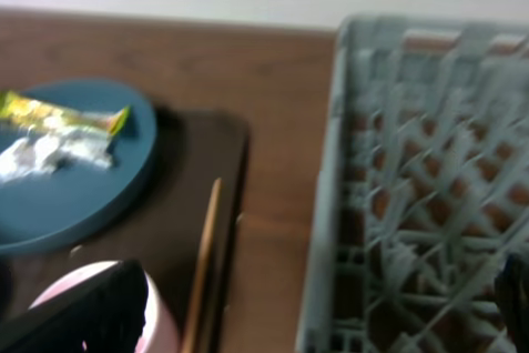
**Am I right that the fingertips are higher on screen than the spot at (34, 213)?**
No.

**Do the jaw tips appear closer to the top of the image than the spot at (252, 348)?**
Yes.

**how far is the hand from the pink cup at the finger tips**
Distance is 16.9 cm.

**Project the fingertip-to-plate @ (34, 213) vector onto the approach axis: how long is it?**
Approximately 21.6 cm.

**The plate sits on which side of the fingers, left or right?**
I'd say left.

